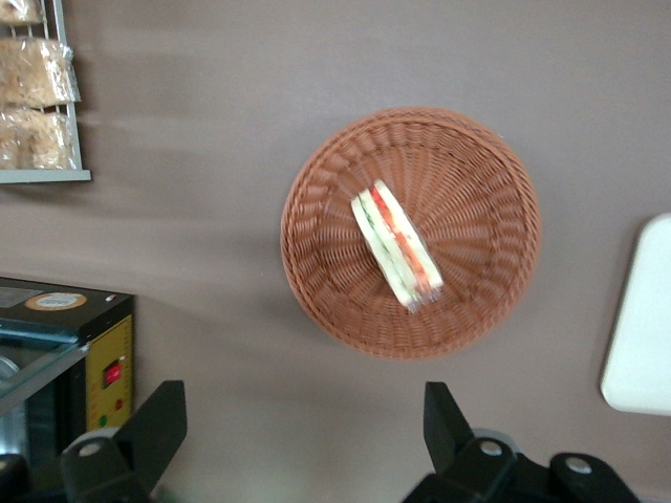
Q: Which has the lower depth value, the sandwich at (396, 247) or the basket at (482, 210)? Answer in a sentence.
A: The closer one is the sandwich.
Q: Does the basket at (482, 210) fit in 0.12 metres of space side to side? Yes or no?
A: No.
